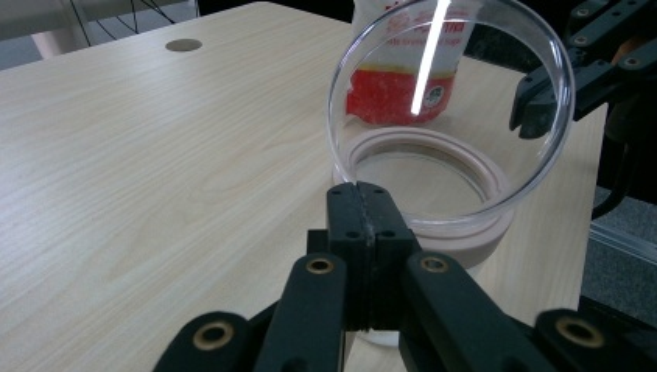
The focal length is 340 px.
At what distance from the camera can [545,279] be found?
0.729ft

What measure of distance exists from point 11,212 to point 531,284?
35.1 cm

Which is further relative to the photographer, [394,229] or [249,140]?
[249,140]

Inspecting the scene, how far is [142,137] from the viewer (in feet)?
0.980

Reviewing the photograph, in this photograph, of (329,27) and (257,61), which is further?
(329,27)

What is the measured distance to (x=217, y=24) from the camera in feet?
1.709

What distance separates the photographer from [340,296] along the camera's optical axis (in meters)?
0.063

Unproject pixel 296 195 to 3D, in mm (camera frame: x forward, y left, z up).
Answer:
(263, 25, -7)

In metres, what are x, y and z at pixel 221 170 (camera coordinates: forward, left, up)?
(0.277, 0.087, 0.013)

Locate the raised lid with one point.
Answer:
(466,117)

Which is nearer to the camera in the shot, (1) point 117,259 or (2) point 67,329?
(2) point 67,329

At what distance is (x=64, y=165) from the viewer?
0.872 ft

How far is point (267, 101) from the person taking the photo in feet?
1.181

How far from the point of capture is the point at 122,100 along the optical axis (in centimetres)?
34.1

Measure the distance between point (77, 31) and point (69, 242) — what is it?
132.3 cm

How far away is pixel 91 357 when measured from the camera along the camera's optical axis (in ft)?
0.550

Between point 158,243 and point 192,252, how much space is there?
25mm

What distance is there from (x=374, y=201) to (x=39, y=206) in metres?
0.252
